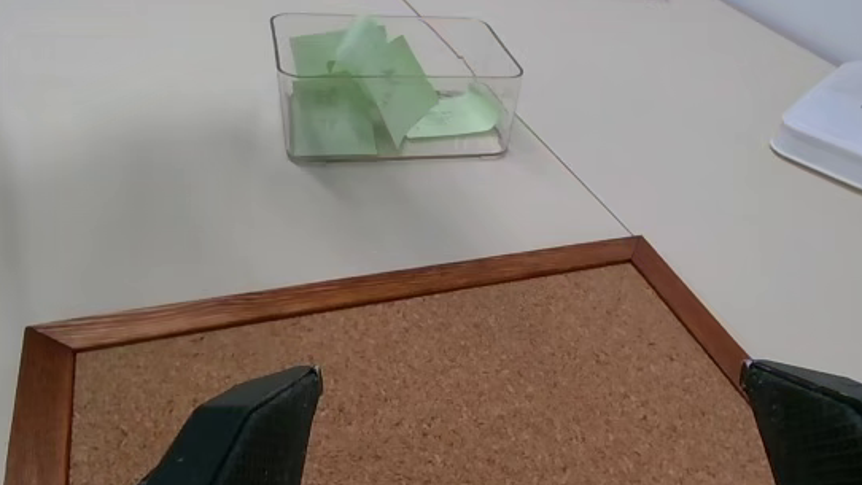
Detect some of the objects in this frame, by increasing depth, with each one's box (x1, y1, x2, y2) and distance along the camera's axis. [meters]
green sticky note: [334, 17, 386, 76]; 0.392 m
green sticky note: [359, 37, 439, 146]; 0.395 m
green sticky note: [291, 76, 377, 157]; 0.398 m
green sticky note: [289, 32, 345, 76]; 0.402 m
clear plastic container: [270, 14, 523, 162]; 0.405 m
green sticky note: [407, 87, 499, 138]; 0.419 m

